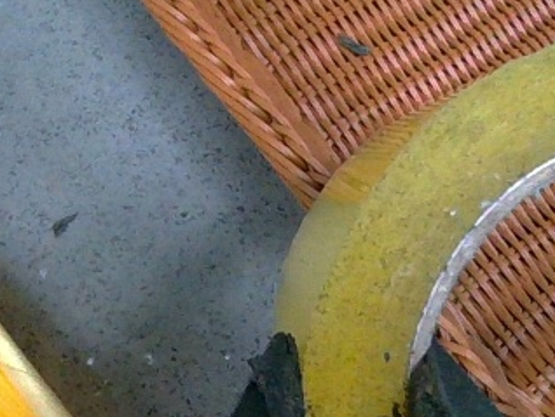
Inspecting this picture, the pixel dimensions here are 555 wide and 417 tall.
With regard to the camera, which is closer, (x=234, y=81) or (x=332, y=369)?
(x=332, y=369)

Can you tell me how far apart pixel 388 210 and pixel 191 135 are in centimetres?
23.0

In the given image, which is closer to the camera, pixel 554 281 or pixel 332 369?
pixel 332 369

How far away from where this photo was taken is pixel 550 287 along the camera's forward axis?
28.0 cm

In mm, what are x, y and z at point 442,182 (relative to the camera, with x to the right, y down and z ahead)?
(22, -3, 93)

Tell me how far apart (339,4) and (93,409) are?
20.9 centimetres

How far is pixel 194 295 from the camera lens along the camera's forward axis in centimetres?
28.6

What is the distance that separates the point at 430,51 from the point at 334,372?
0.835 ft

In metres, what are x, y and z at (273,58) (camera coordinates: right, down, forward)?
(-0.002, -0.067, 0.315)

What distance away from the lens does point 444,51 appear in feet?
1.05

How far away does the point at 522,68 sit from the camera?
0.312ft

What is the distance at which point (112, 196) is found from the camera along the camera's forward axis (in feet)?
0.99

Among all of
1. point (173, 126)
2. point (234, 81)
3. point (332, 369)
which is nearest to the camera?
point (332, 369)

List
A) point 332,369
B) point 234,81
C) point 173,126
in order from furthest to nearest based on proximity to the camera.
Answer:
point 173,126
point 234,81
point 332,369

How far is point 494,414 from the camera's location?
0.265 ft

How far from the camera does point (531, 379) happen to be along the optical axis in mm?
267

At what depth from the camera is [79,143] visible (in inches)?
12.23

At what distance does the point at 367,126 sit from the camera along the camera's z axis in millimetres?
305

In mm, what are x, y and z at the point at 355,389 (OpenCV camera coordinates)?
(10, 24, 92)

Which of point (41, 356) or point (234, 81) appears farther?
point (41, 356)

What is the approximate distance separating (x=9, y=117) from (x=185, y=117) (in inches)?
3.12

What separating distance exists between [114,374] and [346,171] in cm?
19.5

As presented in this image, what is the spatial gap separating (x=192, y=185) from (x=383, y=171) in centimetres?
21.8
